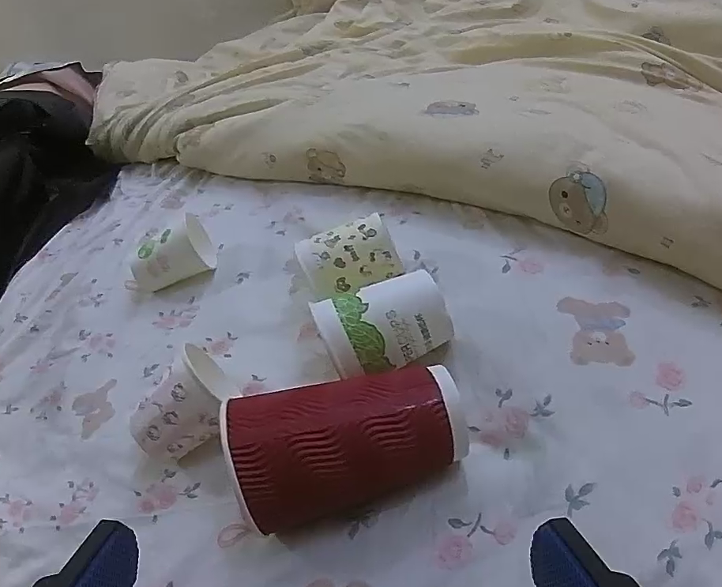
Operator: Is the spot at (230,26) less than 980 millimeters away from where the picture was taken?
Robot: No
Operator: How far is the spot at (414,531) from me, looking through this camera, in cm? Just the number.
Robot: 24.8
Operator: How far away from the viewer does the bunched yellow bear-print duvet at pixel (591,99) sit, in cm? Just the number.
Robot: 42.2
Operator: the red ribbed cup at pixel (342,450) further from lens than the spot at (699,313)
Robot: No
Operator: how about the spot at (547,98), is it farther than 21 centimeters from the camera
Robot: Yes
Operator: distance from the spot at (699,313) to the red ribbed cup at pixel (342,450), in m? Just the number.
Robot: 0.266
